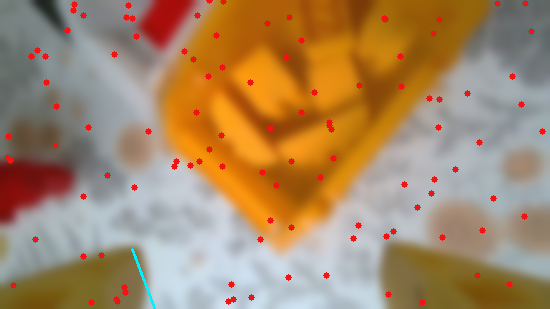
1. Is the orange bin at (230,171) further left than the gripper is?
Yep.
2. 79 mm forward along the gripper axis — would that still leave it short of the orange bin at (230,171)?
Yep.
